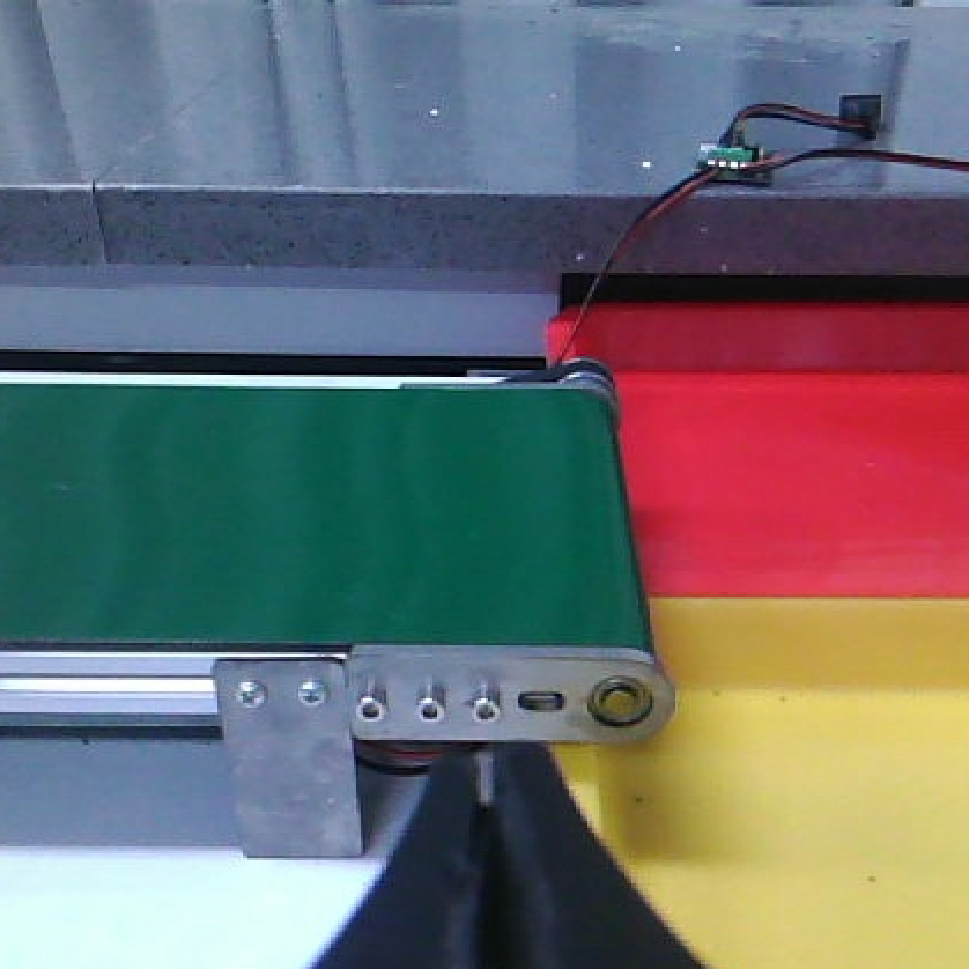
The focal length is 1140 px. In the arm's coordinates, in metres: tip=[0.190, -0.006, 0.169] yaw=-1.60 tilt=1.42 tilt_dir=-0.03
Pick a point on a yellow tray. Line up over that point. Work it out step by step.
Yellow tray: at (928, 822)
Going straight down, the gripper lands: below the image
Gap right in the image: about 0.118 m
Gap up in the image: about 0.158 m
Image right, in the arm's axes = (cos(yaw), sin(yaw)) = (cos(-1.60), sin(-1.60)) = (-0.029, -1.000)
Image up, in the arm's axes = (-sin(yaw), cos(yaw)) = (1.000, -0.029)
Move = gap right * image right + gap up * image up = 0.118 * (-0.029, -1.000) + 0.158 * (1.000, -0.029) = (0.155, -0.123) m
New position = tip + move = (0.190, -0.006) + (0.155, -0.123) = (0.345, -0.129) m
Distance to move = sqrt(0.155^2 + (-0.123)^2) = 0.198 m
Lined up before the move (within 0.02 m)? 0.198 >= 0.02, so no
